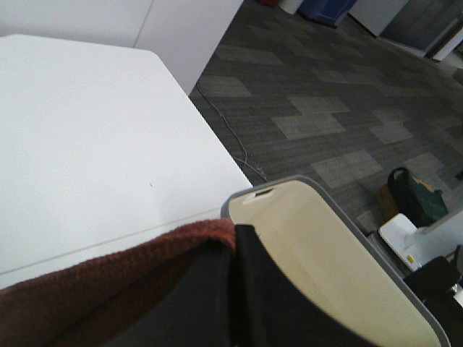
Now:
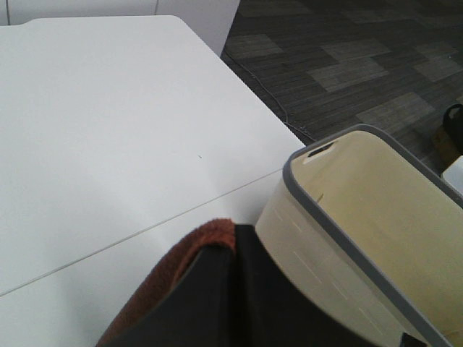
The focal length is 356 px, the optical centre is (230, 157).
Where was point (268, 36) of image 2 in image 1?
[240, 79]
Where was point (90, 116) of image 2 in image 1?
[49, 133]
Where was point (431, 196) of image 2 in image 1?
[351, 247]
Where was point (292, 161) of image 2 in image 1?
[231, 201]
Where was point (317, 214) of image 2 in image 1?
hidden
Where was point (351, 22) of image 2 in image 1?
[317, 79]
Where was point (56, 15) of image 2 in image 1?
[33, 32]
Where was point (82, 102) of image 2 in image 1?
[44, 118]
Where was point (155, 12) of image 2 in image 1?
[133, 45]
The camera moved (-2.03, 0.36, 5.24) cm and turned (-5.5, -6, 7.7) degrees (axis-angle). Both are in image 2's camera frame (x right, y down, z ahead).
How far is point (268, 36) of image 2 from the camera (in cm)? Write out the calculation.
In image 1: (240, 79)
Lens distortion: small
Without the rotation = (240, 79) rotated by (5.5, 6, -7.7) degrees = (265, 38)
Disparity in x = 265 - 268 = -3 px, too small to triangulate
Estimated depth ~ 289.6 cm
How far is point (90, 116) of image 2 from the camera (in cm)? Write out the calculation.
In image 1: (49, 133)
Lens distortion: small
Without the rotation = (49, 133) rotated by (5.5, 6, -7.7) degrees = (89, 122)
Disparity in y = 122 - 116 = 6 px, too small to triangulate
Estimated depth ~ 69.2 cm
